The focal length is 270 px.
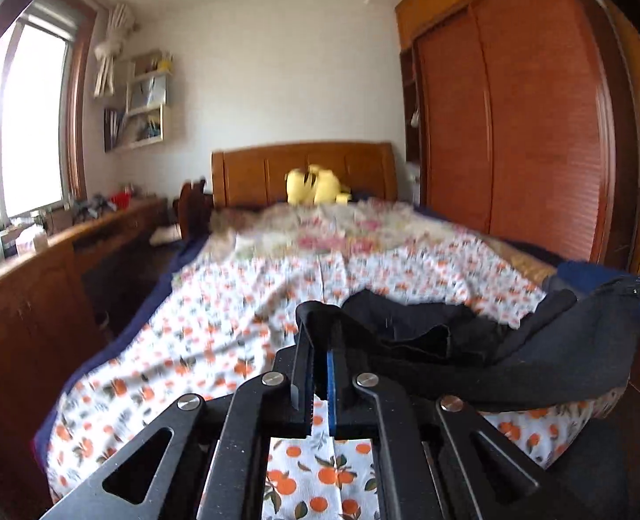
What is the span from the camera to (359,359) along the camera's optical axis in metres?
0.09

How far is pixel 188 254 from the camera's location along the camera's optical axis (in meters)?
1.11

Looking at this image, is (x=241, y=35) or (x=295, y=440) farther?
(x=241, y=35)

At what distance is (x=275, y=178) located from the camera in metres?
1.88

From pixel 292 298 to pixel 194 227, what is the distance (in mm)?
863

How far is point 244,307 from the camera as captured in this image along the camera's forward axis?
27.03 inches

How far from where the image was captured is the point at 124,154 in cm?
160.9

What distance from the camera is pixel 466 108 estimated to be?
118.4cm

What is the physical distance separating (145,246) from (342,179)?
4.840ft

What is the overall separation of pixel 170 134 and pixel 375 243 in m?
1.70

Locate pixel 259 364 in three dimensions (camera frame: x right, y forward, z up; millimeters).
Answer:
(-113, 470, -193)

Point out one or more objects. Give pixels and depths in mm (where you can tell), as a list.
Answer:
- orange-print bedspread (222,317): 643 mm
- black garment (561,361)

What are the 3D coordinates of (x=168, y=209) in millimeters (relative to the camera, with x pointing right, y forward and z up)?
(-1154, 1828, 392)

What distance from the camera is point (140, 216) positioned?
4.725 ft

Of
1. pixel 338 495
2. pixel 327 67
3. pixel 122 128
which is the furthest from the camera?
pixel 327 67

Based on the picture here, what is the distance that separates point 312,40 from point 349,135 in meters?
0.88

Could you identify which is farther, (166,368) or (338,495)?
(166,368)

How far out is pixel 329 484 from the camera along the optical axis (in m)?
0.24
